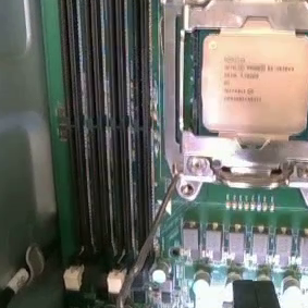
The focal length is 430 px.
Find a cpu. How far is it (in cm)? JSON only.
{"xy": [255, 83], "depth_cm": 16.7}
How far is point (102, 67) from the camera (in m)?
0.180
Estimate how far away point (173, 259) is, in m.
0.202
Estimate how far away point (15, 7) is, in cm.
16.5
